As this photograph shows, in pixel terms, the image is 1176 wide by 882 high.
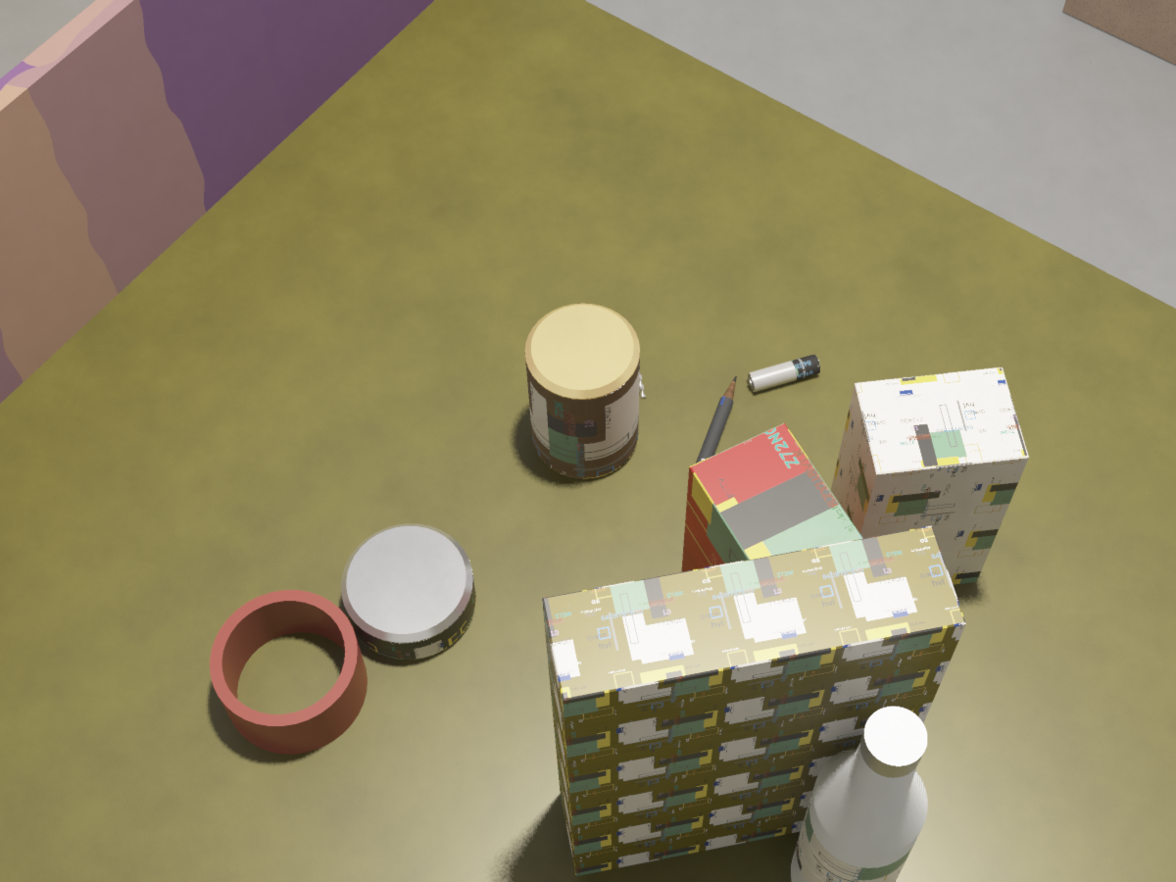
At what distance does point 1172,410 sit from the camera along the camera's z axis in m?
1.157

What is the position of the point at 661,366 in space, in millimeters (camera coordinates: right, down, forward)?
(52, -54, 1183)

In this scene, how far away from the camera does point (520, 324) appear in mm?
1204

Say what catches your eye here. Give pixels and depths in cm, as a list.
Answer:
- can [583,389]: 104.3 cm

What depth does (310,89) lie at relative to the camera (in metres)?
1.292

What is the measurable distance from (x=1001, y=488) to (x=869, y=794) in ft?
0.778

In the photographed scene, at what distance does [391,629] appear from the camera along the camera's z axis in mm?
1042

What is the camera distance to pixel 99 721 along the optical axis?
1.051m

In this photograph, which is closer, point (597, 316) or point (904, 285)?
point (597, 316)

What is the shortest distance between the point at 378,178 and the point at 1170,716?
2.263 ft

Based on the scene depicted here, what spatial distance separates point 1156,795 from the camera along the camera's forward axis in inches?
39.97

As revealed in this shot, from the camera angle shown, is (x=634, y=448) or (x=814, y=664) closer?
(x=814, y=664)

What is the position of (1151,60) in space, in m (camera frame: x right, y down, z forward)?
(0.773, -0.522, 2.267)

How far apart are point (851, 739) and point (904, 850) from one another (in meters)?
0.063

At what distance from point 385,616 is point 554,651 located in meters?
0.301

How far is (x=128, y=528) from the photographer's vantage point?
44.18 inches

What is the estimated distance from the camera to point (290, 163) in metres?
1.286

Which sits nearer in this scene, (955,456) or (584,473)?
(955,456)
